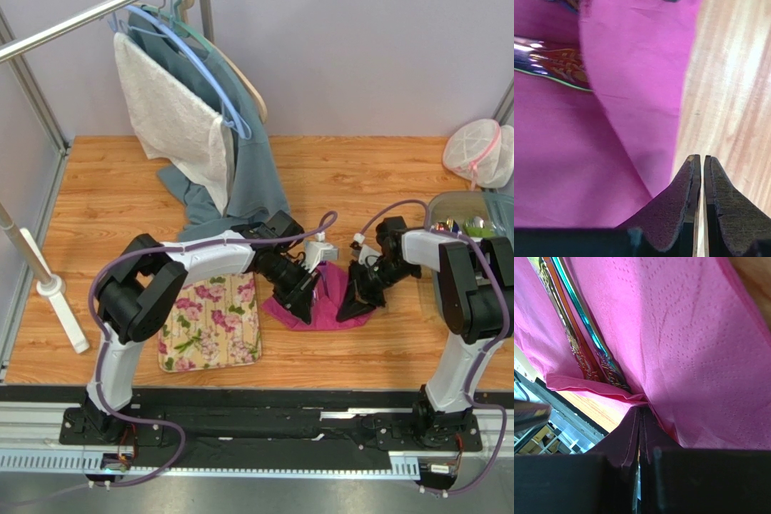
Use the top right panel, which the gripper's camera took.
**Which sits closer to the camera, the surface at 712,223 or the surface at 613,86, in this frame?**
the surface at 712,223

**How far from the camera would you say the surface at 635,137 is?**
~16.2 centimetres

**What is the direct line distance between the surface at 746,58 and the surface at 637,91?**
~7.6 centimetres

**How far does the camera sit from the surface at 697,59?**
~18.0 centimetres

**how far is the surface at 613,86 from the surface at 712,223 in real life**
~8.4 centimetres

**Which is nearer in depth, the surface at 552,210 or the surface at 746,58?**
the surface at 552,210

